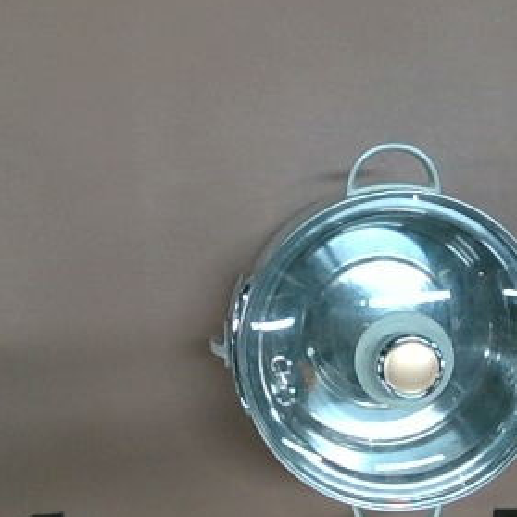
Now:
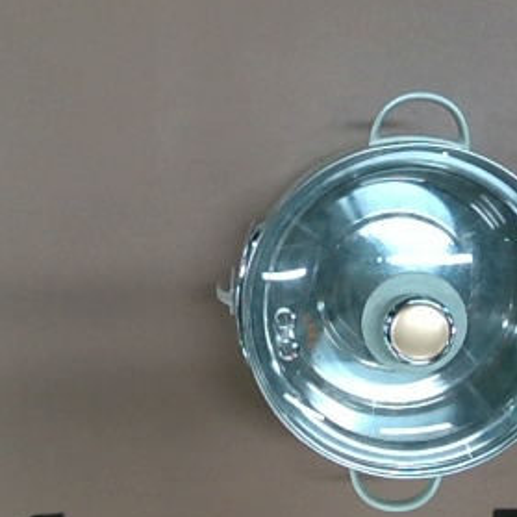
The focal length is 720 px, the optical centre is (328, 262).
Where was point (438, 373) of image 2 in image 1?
[429, 406]
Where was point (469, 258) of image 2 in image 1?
[448, 294]
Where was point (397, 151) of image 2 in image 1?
[373, 199]
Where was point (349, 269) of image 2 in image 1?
[334, 314]
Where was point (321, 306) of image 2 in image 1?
[311, 352]
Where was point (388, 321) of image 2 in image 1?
[380, 360]
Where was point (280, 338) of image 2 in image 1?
[277, 385]
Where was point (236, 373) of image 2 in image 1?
[235, 424]
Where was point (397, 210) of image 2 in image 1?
[376, 254]
